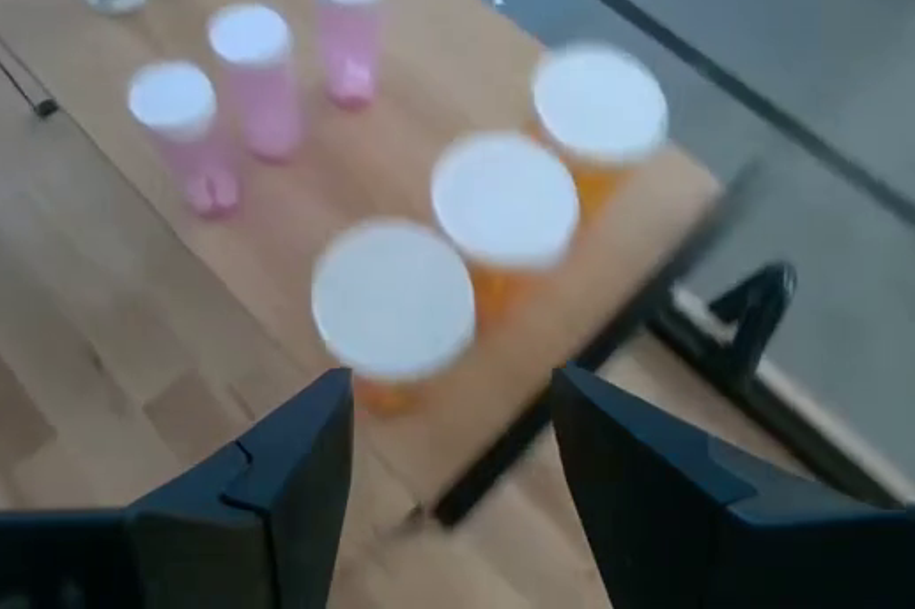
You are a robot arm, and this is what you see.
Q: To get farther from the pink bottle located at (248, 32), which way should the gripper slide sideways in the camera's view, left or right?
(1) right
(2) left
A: 1
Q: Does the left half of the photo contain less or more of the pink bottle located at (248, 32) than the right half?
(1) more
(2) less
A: 1
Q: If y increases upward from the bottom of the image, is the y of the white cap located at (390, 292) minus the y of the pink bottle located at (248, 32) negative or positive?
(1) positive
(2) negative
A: 2
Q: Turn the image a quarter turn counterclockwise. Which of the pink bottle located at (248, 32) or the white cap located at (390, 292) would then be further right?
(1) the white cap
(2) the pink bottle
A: 1
